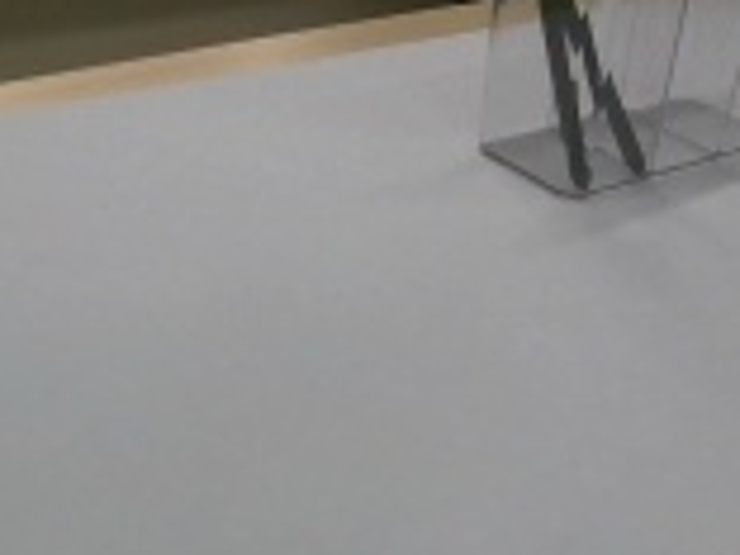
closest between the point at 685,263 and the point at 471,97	the point at 685,263
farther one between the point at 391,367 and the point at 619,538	the point at 391,367
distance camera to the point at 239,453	26.1 cm
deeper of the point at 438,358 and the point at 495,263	the point at 495,263
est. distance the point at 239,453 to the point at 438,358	7.1 cm
